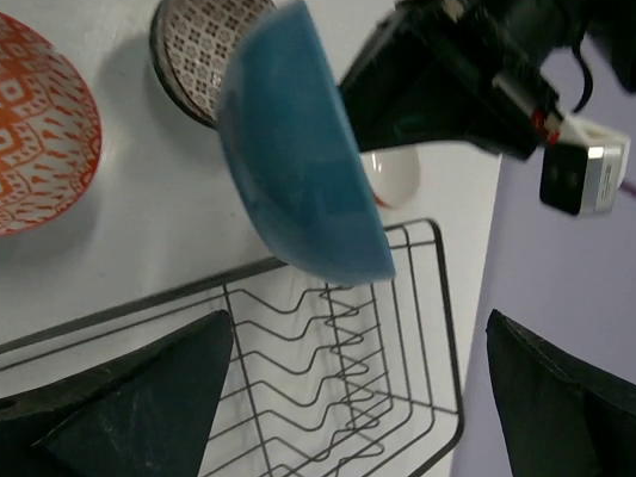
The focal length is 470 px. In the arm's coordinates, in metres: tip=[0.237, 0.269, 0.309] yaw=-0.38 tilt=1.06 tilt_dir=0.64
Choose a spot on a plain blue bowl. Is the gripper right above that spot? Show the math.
Plain blue bowl: pixel (288, 142)
Where the gripper would land: (112, 278)
Error right in the picture ≈ -0.014 m (as if seen from straight overhead; perspective puts the point's pixel right of the landing spot)
Error up in the picture ≈ 0.058 m
Picture right, in the arm's axes = (cos(yaw), sin(yaw)) = (cos(-0.38), sin(-0.38)) = (0.929, -0.371)
Picture up, in the arm's axes = (-sin(yaw), cos(yaw)) = (0.371, 0.929)
Move = error right × picture right + error up × picture up = -0.014 × (0.929, -0.371) + 0.058 × (0.371, 0.929) = (0.009, 0.059) m
Goal = tip + move = (0.237, 0.269) + (0.009, 0.059) = (0.246, 0.328) m
Length of the move = √(0.009² + 0.059²) = 0.060 m
Lined up (within 0.02 m)? 0.060 ≥ 0.02, so no
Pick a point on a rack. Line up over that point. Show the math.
Rack: pixel (341, 404)
Where the gripper would land: (112, 278)
Error right in the picture ≈ 0.234 m
Error up in the picture ≈ -0.154 m
Picture right, in the arm's axes = (cos(yaw), sin(yaw)) = (cos(-0.38), sin(-0.38)) = (0.929, -0.371)
Picture up, in the arm's axes = (-sin(yaw), cos(yaw)) = (0.371, 0.929)
Move = error right × picture right + error up × picture up = 0.234 × (0.929, -0.371) + (-0.154) × (0.371, 0.929) = (0.160, -0.230) m
Goal = tip + move = (0.237, 0.269) + (0.160, -0.230) = (0.397, 0.039) m
Length of the move = √(0.160² + (-0.230)²) = 0.280 m
Lined up before moving (within 0.02 m)? 0.280 ≥ 0.02, so no
